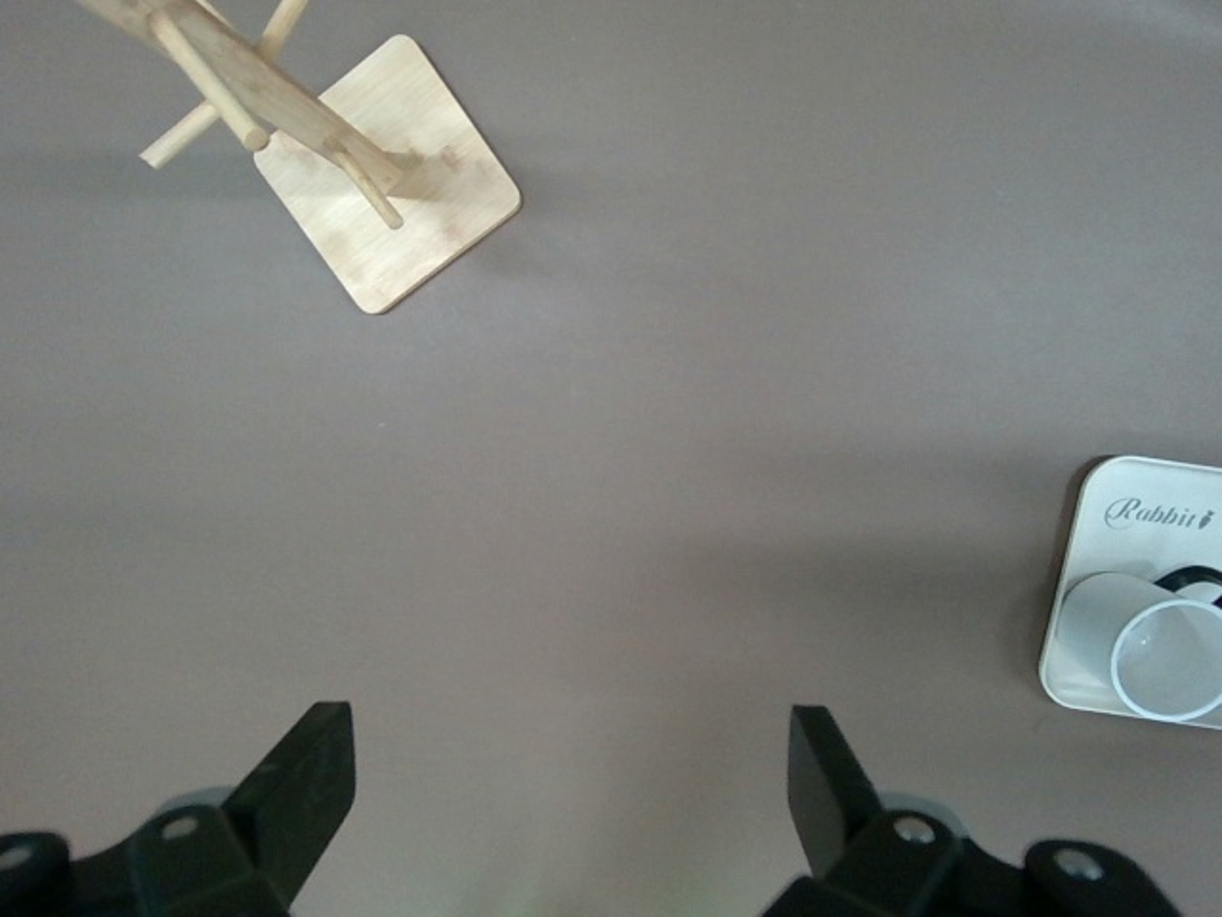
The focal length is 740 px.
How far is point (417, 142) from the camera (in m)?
0.583
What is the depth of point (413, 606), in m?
0.647
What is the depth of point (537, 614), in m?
0.644
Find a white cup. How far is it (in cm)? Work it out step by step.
Pixel: (1152, 660)
Opposite edges: (1124, 701), (1164, 590)
Size in the image = sqrt((1164 - 1124)^2 + (701 - 590)^2) = 118 px
Physical size ≈ 8.9 cm
Distance = focal length * physical size / size in the image = 740 * 8.9 / 118 = 55.8 cm
